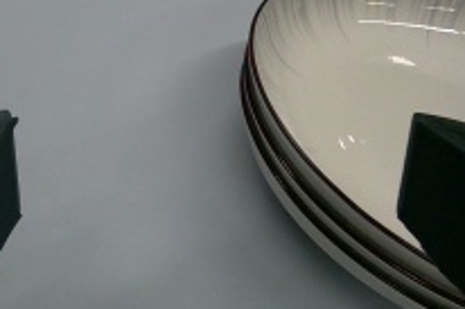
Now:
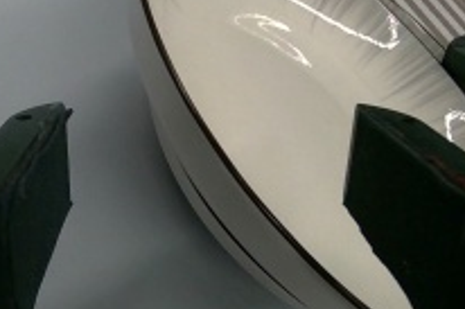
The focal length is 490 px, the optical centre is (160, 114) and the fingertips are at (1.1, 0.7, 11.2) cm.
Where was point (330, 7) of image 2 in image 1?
[440, 18]
